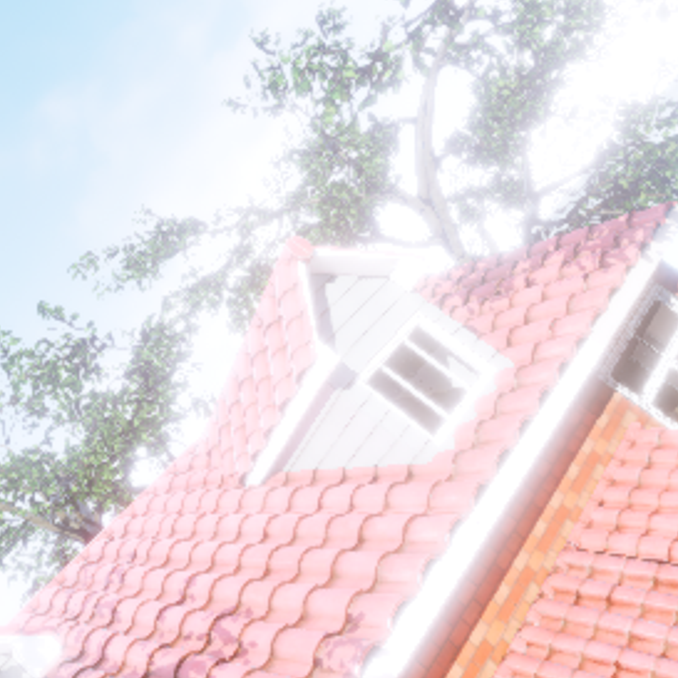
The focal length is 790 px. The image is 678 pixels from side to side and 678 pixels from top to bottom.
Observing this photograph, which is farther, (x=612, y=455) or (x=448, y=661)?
(x=612, y=455)

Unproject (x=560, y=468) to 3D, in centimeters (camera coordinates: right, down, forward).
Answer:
(224, 137, 915)

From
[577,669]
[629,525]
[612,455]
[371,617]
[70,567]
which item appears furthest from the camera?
[70,567]

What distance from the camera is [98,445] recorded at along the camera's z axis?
18.3 m

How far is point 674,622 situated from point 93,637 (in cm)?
578

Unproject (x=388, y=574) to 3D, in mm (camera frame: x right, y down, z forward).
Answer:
(363, 2068, 7241)

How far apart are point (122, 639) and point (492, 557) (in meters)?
3.93

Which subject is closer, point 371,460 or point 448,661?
point 448,661

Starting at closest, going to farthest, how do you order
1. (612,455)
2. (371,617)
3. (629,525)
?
1. (371,617)
2. (629,525)
3. (612,455)

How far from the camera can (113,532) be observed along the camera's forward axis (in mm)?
11695

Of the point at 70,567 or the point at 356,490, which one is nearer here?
the point at 356,490

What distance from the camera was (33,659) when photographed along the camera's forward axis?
5740 mm

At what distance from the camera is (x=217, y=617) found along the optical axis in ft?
25.7

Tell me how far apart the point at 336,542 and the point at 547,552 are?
6.74 ft

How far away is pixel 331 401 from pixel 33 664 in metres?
4.19

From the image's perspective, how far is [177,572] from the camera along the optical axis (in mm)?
9178

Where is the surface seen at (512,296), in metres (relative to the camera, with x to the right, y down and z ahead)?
(2.23, -0.58, 11.47)

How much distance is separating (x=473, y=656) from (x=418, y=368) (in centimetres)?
327

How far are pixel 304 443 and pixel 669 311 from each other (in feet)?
19.2

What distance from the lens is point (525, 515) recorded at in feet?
28.3

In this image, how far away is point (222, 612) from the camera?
8.07m

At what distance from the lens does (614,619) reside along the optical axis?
24.9 feet

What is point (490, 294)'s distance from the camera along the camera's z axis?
12166 millimetres
